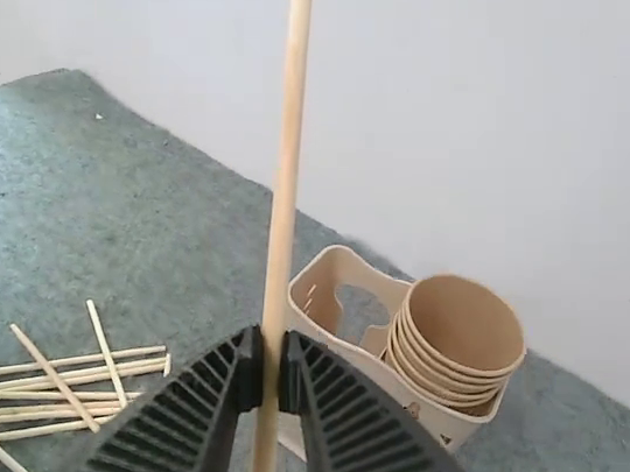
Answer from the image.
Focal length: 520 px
[request] Point (618,80) — depth? Reply in plain English.
[reply] Roughly 42.2 cm.
[request] Point (137,94) — depth? Reply in plain English.
[reply] Roughly 73.5 cm.
[request] Point (37,442) — depth? Reply in plain English.
[reply] Roughly 38.9 cm.
[request] Point (594,57) — depth? Reply in plain English.
[reply] Roughly 42.4 cm.
[request] Point (383,263) — depth? Reply in plain English.
[reply] Roughly 63.1 cm.
